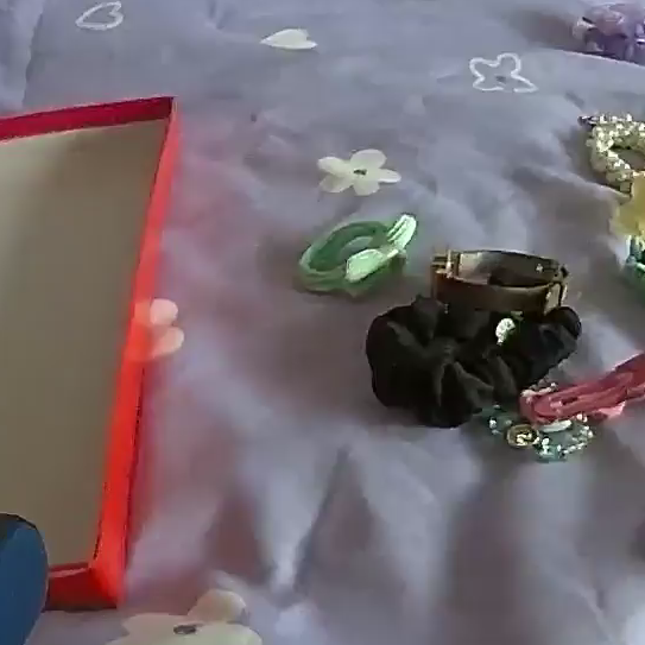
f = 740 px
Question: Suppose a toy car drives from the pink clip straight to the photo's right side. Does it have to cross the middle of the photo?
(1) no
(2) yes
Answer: 1

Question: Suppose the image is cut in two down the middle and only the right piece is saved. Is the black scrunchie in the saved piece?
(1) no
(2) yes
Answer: 2

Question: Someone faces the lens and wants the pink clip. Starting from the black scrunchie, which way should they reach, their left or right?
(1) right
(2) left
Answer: 2

